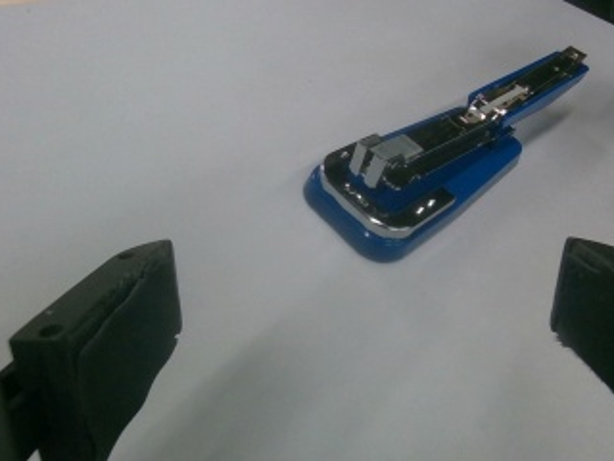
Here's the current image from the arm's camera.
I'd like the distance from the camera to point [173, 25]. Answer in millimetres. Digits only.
274
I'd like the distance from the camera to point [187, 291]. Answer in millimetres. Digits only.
155
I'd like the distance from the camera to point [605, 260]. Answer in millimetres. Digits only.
71
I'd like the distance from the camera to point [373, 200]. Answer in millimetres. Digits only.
179
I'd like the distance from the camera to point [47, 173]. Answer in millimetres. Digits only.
179
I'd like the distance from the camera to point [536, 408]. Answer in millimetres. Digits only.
149
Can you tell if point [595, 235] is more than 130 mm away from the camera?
yes
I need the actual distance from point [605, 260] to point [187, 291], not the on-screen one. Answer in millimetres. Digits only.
130
